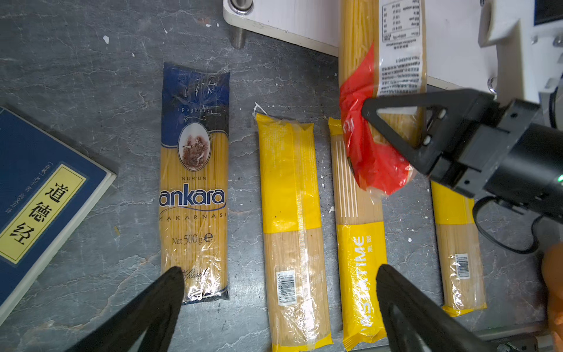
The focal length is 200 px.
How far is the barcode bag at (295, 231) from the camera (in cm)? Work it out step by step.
Real span: about 8.0 cm
Endpoints: (264, 234), (321, 229)
Span in pixels = sqrt((321 - 264)^2 + (234 - 229)^2) = 57 px
Distance = focal length * real span / span in pixels = 200 * 8.0 / 57 = 28.1 cm
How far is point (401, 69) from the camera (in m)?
0.177
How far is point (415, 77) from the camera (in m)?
0.174
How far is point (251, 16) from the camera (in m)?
0.240
